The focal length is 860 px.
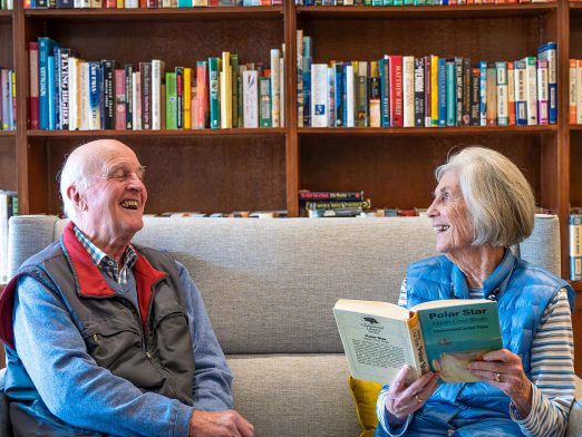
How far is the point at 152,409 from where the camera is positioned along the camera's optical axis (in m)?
1.90

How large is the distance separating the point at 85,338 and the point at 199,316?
36cm

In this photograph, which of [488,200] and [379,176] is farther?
[379,176]

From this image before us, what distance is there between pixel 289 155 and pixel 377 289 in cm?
112

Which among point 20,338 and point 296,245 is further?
point 296,245

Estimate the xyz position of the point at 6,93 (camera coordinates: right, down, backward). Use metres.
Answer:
(-1.14, -0.50, -3.45)

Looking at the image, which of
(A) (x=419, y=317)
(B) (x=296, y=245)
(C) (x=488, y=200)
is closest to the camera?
(A) (x=419, y=317)

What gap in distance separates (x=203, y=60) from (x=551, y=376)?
2330 millimetres

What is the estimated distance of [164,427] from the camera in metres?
1.90

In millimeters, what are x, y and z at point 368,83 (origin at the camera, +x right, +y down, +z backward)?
(305, -534, -3412)

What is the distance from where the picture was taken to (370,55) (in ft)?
12.2

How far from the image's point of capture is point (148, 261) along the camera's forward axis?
7.40 ft

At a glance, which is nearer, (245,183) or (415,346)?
(415,346)

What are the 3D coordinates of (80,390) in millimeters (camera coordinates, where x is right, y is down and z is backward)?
(-462, 379, -1891)

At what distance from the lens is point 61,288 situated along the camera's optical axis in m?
2.00

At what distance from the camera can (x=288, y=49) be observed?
336 cm

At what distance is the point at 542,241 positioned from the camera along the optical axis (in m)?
2.26

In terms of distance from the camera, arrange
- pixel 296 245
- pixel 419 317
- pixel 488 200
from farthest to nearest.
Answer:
pixel 296 245
pixel 488 200
pixel 419 317

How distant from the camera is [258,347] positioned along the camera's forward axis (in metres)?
2.37

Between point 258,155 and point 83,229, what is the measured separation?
1.62 metres

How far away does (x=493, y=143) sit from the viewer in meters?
3.73

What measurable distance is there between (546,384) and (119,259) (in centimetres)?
108

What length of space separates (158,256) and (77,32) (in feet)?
5.86
